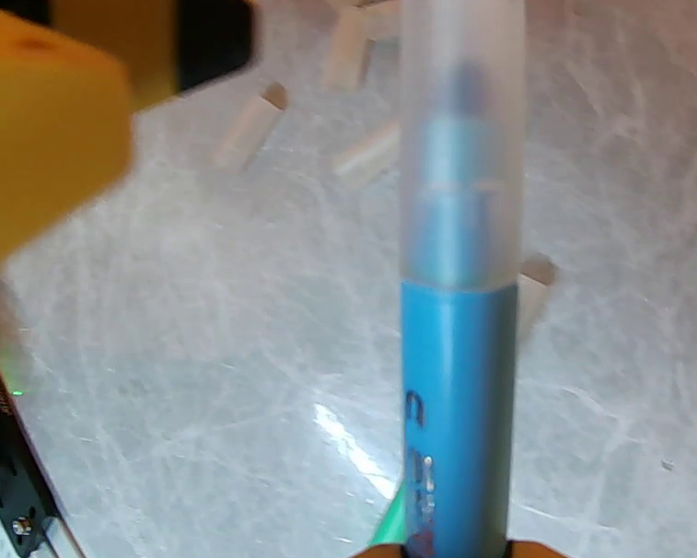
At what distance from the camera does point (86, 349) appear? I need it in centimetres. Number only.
31.3
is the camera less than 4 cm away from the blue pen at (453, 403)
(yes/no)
No.
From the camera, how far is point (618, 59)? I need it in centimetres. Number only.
20.0
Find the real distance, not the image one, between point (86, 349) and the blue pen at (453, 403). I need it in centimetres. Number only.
28.7
